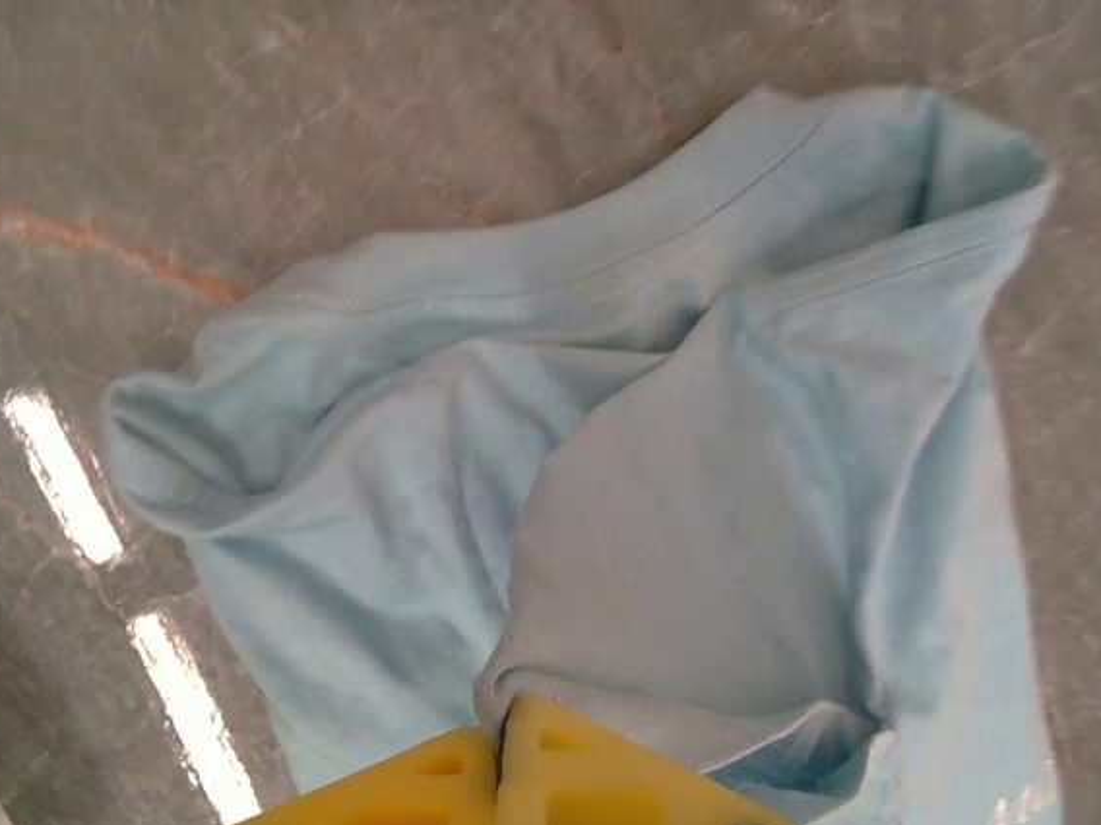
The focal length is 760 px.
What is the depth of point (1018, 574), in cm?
23.2
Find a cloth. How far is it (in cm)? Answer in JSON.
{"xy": [663, 434], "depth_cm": 20.9}
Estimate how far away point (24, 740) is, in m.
0.202
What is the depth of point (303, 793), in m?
0.213
